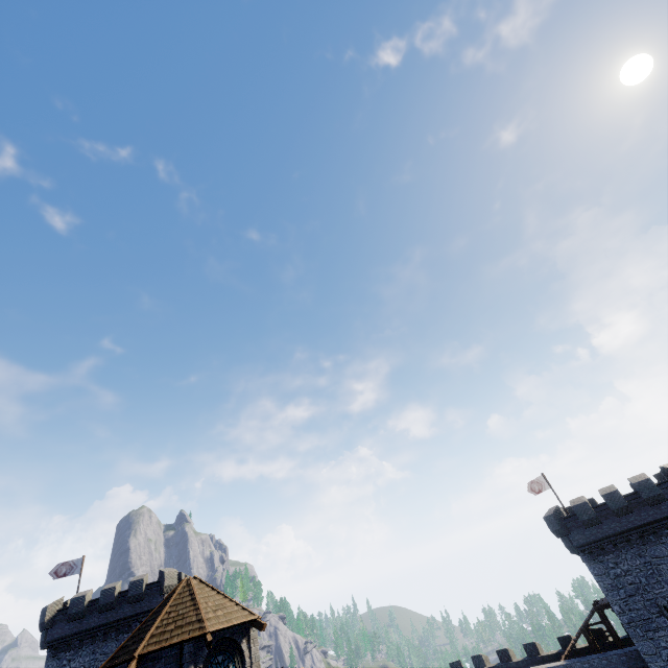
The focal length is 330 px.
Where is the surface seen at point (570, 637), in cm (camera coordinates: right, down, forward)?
(2307, 2959, 3259)

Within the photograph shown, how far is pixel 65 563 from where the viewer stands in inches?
1380

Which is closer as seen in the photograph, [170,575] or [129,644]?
[129,644]

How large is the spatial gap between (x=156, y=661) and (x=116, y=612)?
93.1ft

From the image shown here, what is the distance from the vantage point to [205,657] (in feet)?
41.4

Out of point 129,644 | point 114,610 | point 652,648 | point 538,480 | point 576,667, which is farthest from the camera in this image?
point 538,480

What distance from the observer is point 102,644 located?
101ft

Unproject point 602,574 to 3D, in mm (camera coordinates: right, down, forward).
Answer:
(22292, 19955, 27703)

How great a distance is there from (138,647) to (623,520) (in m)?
35.1

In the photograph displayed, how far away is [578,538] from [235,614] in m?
30.1

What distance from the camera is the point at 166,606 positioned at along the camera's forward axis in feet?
45.9

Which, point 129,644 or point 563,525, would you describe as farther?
point 563,525

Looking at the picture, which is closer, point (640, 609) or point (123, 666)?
point (123, 666)

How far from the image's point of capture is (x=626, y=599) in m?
26.4

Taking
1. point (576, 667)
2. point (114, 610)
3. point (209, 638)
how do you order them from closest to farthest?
point (209, 638), point (576, 667), point (114, 610)

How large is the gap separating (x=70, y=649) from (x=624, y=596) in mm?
47723

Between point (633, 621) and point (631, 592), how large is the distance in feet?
6.40

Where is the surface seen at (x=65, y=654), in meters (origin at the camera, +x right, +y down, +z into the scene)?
(-24.15, 28.84, 30.02)

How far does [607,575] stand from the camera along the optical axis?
27500 mm

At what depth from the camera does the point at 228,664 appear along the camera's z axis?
521 inches

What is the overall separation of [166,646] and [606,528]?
33.6 m

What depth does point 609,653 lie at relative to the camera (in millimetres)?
28109

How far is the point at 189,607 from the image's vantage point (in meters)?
13.8
